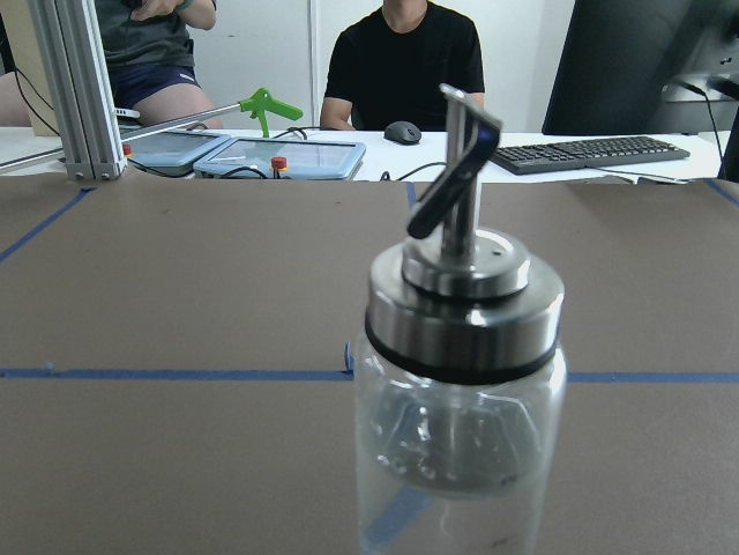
> How much distance separates the camera from the point at (36, 312) (cm)? Digits only.
42.3
> Let me know the depth of the point at (440, 494). Give it in cm. Digits only.
13.8
> What is the depth value of the point at (553, 518) (cm)? Digits only.
26.7
> Which is nearest the camera out of the point at (423, 146) and the point at (68, 64)?
point at (68, 64)
> What's the 3D distance the point at (68, 64) to the point at (423, 146) (cm)? Digits only.
78.8
> Which of the two, the point at (248, 106) or the point at (140, 266), is further from the camera?
point at (248, 106)
